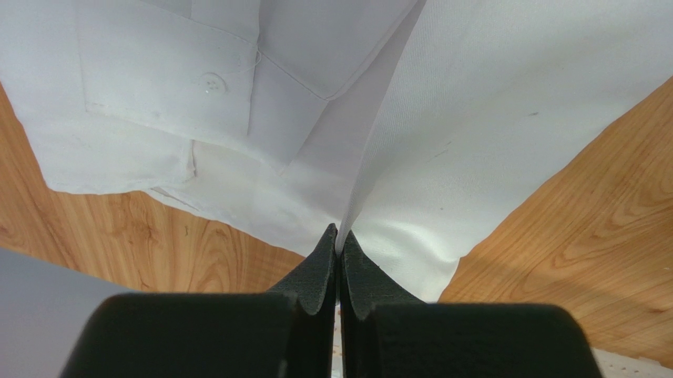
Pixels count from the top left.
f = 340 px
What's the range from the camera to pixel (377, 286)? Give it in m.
~0.083 m
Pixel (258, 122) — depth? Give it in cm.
~16.9 cm
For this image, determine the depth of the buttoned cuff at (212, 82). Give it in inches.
~6.2 in
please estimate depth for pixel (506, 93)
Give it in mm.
~138 mm
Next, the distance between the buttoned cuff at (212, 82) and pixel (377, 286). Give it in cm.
~12.5 cm
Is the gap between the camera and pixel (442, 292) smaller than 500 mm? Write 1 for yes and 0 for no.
1
